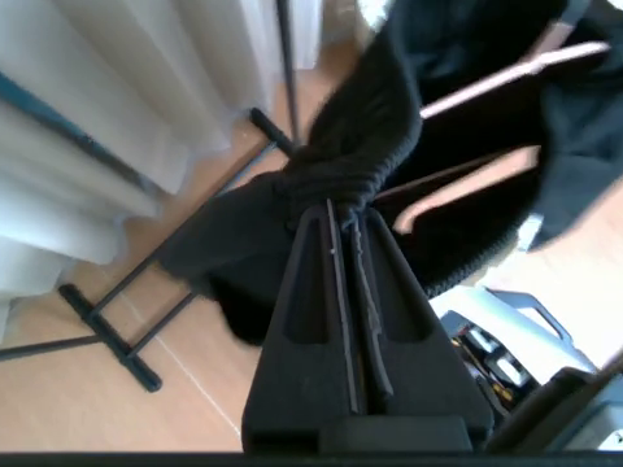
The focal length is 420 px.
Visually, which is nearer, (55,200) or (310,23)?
(55,200)

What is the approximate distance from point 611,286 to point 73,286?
1.604m

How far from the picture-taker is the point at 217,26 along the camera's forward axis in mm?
880

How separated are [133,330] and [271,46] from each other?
899mm

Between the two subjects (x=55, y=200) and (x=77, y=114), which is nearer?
(x=77, y=114)

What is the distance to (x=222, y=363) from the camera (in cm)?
122.6

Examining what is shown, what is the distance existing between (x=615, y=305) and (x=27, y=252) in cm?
162.1

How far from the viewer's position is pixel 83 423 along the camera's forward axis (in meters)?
1.206

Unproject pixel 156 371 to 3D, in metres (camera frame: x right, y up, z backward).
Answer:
(-0.453, -0.404, -1.224)

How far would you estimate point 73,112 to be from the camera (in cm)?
68.8

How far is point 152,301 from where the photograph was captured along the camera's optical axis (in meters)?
1.252

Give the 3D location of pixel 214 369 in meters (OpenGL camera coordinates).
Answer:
(-0.282, -0.395, -1.223)

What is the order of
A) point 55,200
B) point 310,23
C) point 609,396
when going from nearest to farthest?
1. point 609,396
2. point 55,200
3. point 310,23

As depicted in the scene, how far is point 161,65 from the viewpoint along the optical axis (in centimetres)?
79.3

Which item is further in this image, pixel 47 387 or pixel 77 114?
pixel 47 387

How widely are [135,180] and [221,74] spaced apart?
35.7 cm

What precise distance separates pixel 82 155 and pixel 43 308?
2.140 feet

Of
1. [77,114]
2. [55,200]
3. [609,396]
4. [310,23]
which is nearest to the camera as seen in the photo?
[609,396]

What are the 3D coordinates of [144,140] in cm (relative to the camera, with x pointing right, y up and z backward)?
(-38.5, 21.4, -97.0)

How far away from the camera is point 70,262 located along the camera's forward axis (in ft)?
4.103

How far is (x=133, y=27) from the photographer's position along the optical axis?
668mm

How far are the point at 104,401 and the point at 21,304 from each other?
388 mm

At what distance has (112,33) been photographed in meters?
0.667
